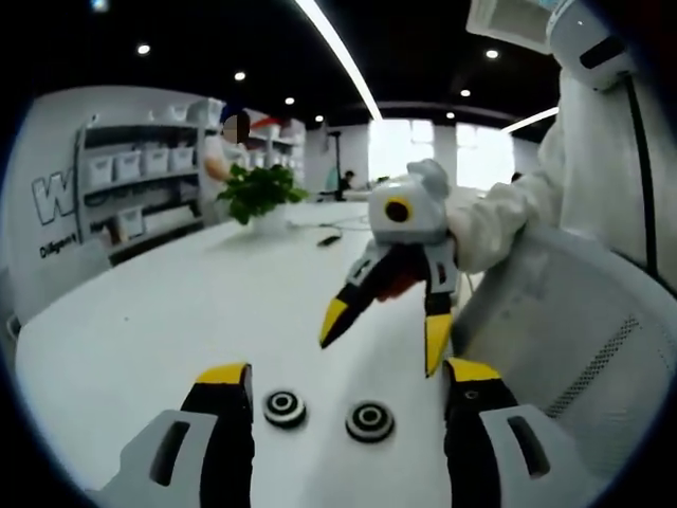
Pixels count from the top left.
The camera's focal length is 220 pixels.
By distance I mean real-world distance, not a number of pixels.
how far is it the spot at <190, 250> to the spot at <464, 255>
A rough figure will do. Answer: roughly 90 centimetres
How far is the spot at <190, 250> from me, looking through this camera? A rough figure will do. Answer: roughly 74 centimetres
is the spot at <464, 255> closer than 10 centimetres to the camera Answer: no
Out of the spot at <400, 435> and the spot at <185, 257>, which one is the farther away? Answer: the spot at <185, 257>
